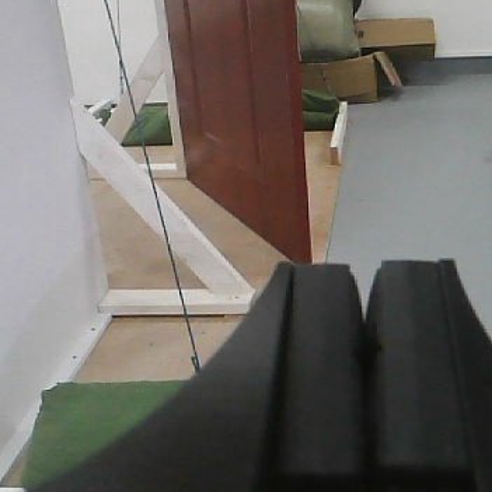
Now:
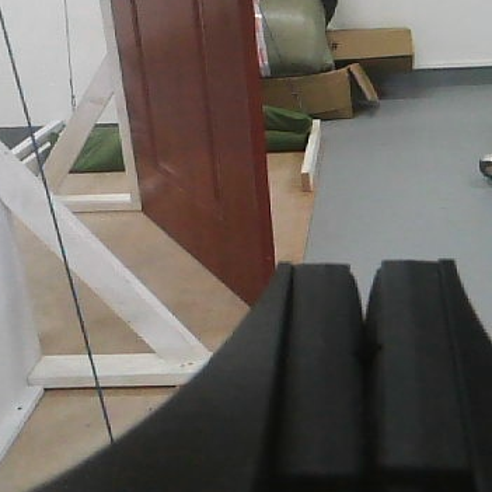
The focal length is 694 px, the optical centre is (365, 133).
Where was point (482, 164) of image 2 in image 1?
out of view
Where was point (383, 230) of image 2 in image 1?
[404, 198]
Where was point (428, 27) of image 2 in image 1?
[449, 17]
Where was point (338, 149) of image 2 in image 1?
[363, 129]
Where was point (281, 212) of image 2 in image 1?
[311, 181]
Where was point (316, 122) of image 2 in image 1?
[343, 104]
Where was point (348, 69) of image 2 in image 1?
[373, 56]
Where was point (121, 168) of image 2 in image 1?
[167, 142]
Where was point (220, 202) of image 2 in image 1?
[261, 164]
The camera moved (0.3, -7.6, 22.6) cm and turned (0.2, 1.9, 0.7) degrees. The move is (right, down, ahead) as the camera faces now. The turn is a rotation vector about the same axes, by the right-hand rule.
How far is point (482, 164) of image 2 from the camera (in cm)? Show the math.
Same point in image 1: out of view, so can't triangulate
Estimated depth ≈ 255.6 cm
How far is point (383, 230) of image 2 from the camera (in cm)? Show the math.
Same point in image 1: (404, 198)
Lens distortion: small
Corrected for the turn = (404, 198) rotated by (-0.2, -1.9, -0.7) degrees = (382, 200)
Shift in y = 200 − 230 = -30 px
Pixels from centre = 200 − 133 = 67 px
Depth = (focal length × move down − pixels from centre × move ahead) / shift = (694 × (-7.6) − 67 × 22.6) / (-30) = (-5274.4 − 1514.2) / (-30) = -6788.6 / (-30) = 226.3 cm
